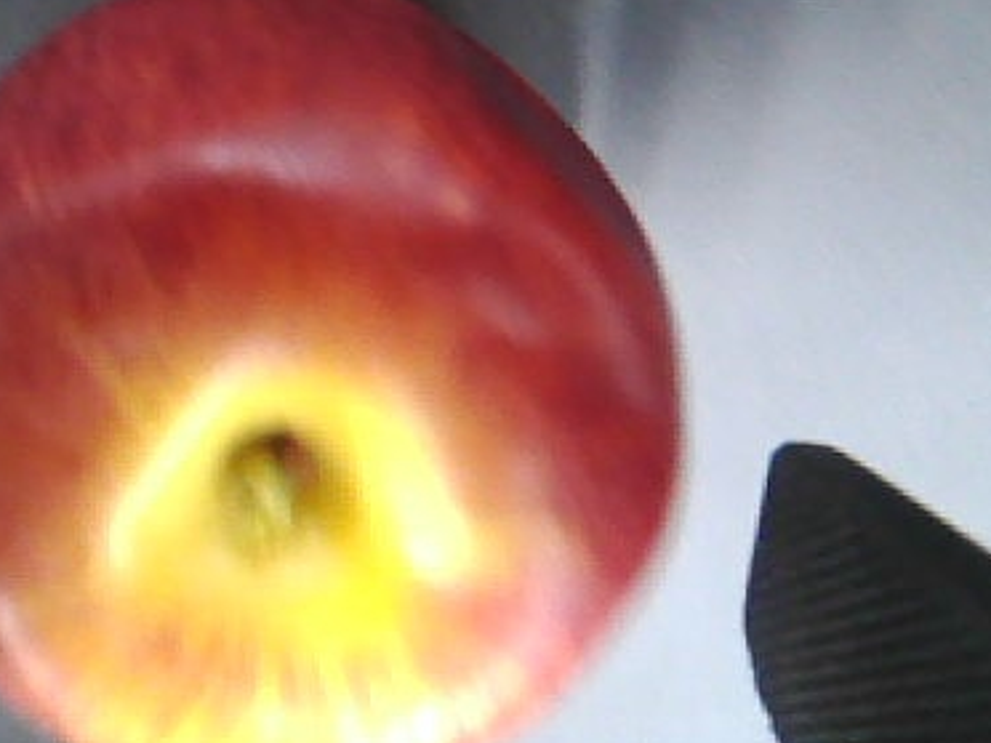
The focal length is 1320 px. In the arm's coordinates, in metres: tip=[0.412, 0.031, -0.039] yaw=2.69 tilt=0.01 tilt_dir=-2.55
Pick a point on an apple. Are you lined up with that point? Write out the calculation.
Apple: at (270, 374)
Where the gripper would land: (339, 534)
Offset right in the picture ~ -0.006 m
Offset up in the picture ~ 0.021 m
Picture right, in the arm's axes = (cos(yaw), sin(yaw)) = (cos(2.69), sin(2.69)) = (-0.900, 0.436)
Picture up, in the arm's axes = (-sin(yaw), cos(yaw)) = (-0.436, -0.900)
Move = offset right * picture right + offset up * picture up = -0.006 * (-0.900, 0.436) + 0.021 * (-0.436, -0.900) = (-0.004, -0.022) m
Target = tip + move = (0.412, 0.031) + (-0.004, -0.022) = (0.408, 0.009) m
Distance to move = sqrt((-0.004)**2 + (-0.022)**2) = 0.022 m
Lined up (within 0.02 m)? 0.022 >= 0.02, so no
